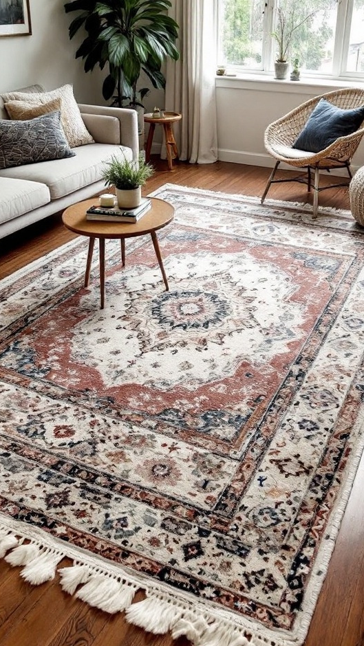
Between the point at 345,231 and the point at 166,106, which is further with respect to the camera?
the point at 166,106

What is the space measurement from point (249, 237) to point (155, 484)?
2371mm

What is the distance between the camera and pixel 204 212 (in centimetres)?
460

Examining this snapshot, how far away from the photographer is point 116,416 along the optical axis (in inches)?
97.1

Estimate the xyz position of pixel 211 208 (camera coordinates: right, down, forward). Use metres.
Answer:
(0.21, -0.83, 4.67)

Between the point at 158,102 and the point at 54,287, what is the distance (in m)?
3.16

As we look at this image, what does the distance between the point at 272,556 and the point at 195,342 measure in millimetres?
1278

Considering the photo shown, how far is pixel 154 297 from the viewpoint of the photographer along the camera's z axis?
3385 millimetres

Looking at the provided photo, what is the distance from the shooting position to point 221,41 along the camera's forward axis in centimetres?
568

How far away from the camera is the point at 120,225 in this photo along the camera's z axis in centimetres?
320

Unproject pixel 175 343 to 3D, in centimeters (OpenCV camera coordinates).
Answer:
(-3, 10, 296)

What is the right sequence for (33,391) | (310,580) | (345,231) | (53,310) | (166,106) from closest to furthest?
(310,580), (33,391), (53,310), (345,231), (166,106)

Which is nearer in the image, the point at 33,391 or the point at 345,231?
the point at 33,391

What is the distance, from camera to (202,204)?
187 inches

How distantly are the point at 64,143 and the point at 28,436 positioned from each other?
2533 millimetres

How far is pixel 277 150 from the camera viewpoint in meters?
4.60

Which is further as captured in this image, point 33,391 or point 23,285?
point 23,285

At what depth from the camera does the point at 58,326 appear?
3.12 metres

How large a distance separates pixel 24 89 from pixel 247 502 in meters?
3.70

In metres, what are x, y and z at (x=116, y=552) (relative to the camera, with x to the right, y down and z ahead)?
(-0.19, 0.67, 1.87)

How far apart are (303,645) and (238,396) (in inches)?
43.7

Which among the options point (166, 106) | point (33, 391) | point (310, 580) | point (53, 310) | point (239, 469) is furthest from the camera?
point (166, 106)

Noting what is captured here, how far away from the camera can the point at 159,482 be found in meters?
2.13
